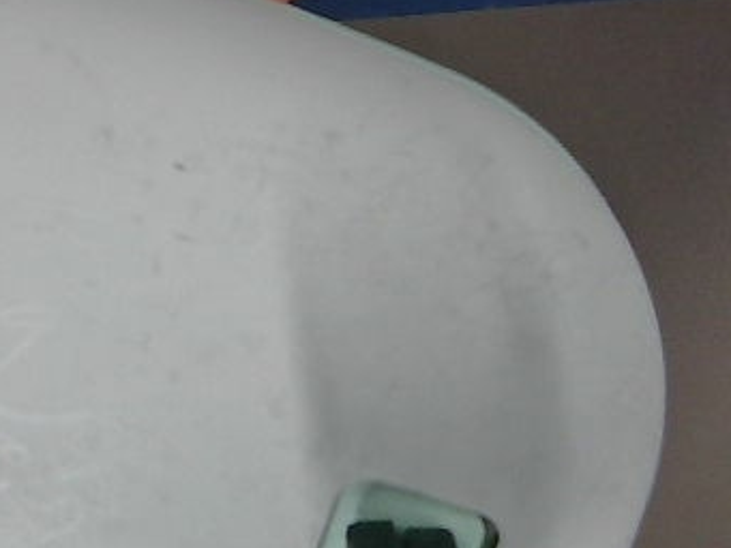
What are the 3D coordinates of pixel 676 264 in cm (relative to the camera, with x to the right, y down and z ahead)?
(10.1, -0.3, 32.7)

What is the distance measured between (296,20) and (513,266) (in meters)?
0.052

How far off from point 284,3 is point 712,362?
8.97 inches

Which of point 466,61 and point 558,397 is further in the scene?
point 466,61

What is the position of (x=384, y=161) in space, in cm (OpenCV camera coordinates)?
(0.3, -1.7, 14.5)

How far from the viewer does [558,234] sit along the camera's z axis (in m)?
0.150

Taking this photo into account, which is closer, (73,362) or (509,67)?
(73,362)

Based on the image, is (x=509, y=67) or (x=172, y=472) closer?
(x=172, y=472)

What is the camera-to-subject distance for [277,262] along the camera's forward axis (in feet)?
0.479

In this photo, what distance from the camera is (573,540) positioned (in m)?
0.158

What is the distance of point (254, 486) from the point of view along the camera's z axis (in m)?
0.153

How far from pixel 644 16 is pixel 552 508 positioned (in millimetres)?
200

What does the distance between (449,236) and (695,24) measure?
19.8 centimetres

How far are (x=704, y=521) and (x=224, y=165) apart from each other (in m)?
0.266

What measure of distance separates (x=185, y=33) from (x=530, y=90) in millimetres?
187

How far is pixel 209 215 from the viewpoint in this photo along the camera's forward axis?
145mm

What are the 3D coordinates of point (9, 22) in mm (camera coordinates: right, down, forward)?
(-53, -38, 145)

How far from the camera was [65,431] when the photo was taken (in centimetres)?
15.2

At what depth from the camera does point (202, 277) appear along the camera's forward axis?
147mm

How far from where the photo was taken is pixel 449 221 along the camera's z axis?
14.7 centimetres

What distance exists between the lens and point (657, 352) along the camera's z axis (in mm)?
163
